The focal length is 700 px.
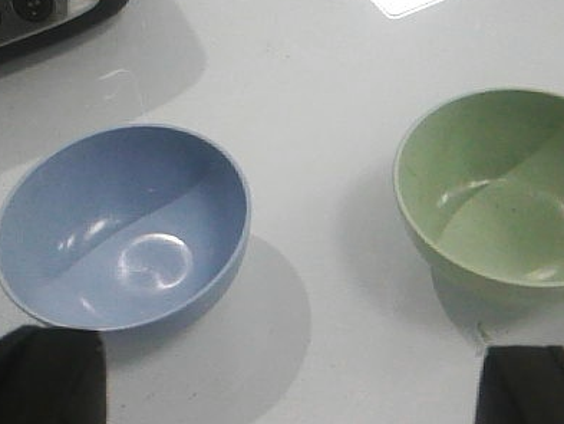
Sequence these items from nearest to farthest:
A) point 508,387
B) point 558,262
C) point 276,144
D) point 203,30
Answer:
point 508,387
point 558,262
point 276,144
point 203,30

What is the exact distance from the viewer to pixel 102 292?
0.409 m

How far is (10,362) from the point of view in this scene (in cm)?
9.7

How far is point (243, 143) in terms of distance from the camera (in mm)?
476

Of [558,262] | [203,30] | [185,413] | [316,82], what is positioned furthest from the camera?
[203,30]

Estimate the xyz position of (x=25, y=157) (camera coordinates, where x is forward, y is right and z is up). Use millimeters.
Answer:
(484, -173, 37)

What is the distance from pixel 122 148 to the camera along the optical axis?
1.372ft

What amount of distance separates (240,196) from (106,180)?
0.092 meters

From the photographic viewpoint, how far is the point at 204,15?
563 mm

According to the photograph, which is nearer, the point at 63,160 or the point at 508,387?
the point at 508,387

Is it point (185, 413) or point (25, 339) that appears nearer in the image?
point (25, 339)

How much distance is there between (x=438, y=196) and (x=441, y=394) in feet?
0.380

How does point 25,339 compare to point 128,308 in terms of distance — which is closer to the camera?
point 25,339

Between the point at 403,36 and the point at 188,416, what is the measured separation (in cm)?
31.8

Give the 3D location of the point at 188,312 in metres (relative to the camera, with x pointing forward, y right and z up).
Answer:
(0.346, -0.046, -0.049)

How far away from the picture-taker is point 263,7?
563 millimetres

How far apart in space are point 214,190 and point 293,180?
6.2 centimetres

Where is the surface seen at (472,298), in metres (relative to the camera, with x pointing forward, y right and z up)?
(0.388, 0.106, -0.048)

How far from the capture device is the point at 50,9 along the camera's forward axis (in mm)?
514

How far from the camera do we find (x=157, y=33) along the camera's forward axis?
55.4cm

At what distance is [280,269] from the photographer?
41.2 cm

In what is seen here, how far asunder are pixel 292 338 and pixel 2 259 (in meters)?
0.156

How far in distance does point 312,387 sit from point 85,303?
0.139m
